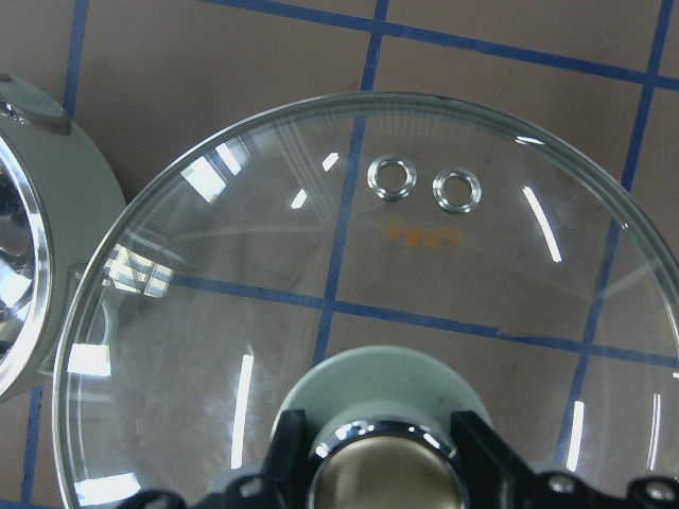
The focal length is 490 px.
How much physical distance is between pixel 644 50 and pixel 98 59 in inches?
17.89

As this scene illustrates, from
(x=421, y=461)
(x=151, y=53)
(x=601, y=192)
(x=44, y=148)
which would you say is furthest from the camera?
(x=151, y=53)

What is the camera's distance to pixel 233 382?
24.3cm

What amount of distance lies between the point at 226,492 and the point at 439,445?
5.2 cm

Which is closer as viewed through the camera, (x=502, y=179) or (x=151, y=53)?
(x=502, y=179)

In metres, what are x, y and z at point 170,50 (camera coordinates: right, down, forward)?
(-0.145, -0.165, 0.403)

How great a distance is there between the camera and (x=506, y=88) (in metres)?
0.41

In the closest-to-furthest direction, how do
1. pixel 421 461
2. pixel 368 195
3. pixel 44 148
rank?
pixel 421 461 → pixel 368 195 → pixel 44 148

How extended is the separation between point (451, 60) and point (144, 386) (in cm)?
34.1

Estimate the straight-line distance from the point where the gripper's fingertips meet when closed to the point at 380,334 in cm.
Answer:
27.1

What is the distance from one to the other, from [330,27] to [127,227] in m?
0.29

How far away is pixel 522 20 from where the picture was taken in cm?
40.4

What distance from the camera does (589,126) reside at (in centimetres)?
41.5

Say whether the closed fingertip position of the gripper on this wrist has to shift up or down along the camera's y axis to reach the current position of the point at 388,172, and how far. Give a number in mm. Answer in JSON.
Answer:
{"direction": "up", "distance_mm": 93}

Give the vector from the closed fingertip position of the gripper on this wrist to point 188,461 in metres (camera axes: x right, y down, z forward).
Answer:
(-0.080, 0.032, 0.055)

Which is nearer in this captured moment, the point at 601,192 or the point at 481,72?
the point at 601,192

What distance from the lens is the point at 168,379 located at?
0.703 ft

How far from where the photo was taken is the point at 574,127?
1.361 ft

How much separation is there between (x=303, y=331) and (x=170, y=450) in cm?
16.4

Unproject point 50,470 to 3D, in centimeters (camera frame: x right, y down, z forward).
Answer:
(-27.0, 20.0, 44.5)

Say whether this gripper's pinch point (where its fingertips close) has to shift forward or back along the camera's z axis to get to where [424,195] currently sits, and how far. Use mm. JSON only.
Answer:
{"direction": "forward", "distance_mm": 58}

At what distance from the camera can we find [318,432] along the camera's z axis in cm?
13.9

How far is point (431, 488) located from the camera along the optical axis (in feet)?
0.39

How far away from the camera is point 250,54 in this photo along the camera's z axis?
0.40 m

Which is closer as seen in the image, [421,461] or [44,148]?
[421,461]

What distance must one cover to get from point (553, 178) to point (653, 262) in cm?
5.0

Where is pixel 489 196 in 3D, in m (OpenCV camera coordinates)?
(0.062, -0.023, 0.211)
